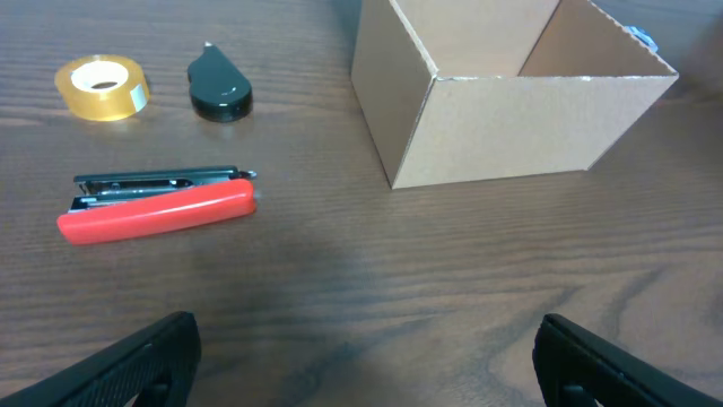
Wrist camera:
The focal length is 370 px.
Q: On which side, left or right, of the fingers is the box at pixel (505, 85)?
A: right
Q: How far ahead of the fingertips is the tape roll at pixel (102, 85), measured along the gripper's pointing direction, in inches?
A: 8 in
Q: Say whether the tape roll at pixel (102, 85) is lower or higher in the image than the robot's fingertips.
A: higher
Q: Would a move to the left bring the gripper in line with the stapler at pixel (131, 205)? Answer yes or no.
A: yes
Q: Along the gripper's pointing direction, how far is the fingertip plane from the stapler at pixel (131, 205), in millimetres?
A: 114 mm
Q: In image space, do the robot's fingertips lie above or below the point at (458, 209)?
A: below
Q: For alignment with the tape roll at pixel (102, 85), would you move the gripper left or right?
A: left
